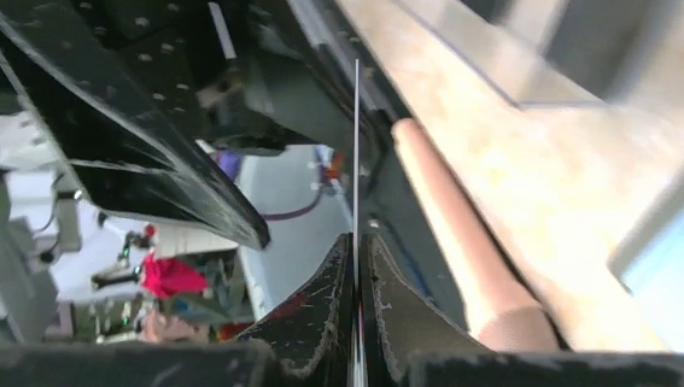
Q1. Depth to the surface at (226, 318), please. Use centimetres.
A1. 334.0

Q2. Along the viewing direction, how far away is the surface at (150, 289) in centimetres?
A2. 288.8

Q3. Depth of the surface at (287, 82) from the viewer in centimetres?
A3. 20.8

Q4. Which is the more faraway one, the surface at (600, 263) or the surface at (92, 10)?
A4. surface at (600, 263)

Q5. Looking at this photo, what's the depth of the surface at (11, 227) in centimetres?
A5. 86.0

